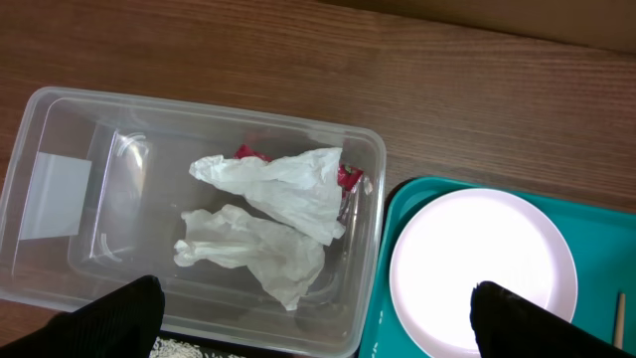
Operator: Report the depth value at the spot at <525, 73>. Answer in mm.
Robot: 365 millimetres
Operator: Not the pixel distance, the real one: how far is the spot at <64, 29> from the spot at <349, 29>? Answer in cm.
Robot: 35.9 centimetres
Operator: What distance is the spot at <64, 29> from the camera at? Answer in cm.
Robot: 40.4 centimetres
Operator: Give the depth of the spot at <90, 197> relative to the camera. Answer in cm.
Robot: 36.2 centimetres
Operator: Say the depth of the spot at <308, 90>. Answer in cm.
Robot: 37.7 centimetres
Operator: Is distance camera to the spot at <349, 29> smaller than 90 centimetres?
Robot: yes
